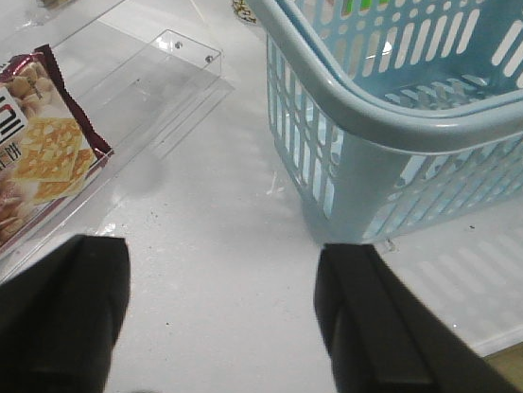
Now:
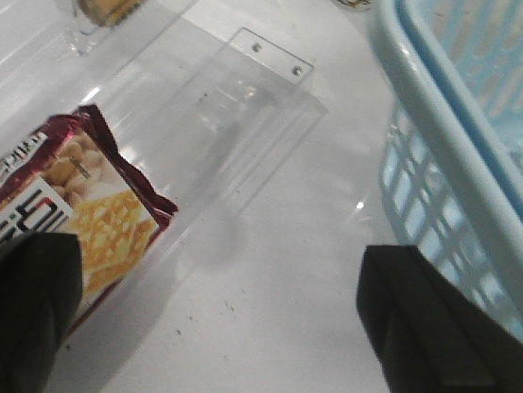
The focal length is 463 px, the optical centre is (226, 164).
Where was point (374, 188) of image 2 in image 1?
[268, 135]
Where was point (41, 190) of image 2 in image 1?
[4, 97]
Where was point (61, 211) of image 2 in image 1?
[19, 119]
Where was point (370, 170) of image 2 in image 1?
[265, 125]
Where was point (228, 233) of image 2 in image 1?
[155, 170]
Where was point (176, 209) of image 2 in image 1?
[112, 152]
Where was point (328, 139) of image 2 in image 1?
[234, 106]
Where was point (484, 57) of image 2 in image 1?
[326, 23]
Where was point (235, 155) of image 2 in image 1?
[161, 119]
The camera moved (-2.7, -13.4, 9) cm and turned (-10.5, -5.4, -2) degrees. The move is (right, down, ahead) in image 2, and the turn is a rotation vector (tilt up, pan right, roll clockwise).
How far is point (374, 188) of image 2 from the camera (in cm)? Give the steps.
Same point in image 1: (268, 135)
Lens distortion: small
With the camera's turn undone = (268, 135) rotated by (10.5, 5.4, 2) degrees = (317, 49)
Parallax in y = 49 - 188 = -139 px
Pixels from centre = 49 - 164 = -115 px
Depth = (focal length * move down - pixels from centre * move ahead) / parallax = (463 * (-13.4) - (-115) * 9) / (-139) = (-6204.2 - (-1035)) / (-139) = -5169.2 / (-139) = 37.2 cm
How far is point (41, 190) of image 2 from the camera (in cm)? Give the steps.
Same point in image 1: (4, 97)
Lens distortion: small
With the camera's turn undone = (4, 97) rotated by (10.5, 5.4, 2) degrees = (51, 4)
Parallax in y = 4 - 190 = -186 px
Pixels from centre = 4 - 164 = -160 px
Depth = (focal length * move down - pixels from centre * move ahead) / parallax = (463 * (-13.4) - (-160) * 9) / (-186) = (-6204.2 - (-1440)) / (-186) = -4764.2 / (-186) = 25.6 cm
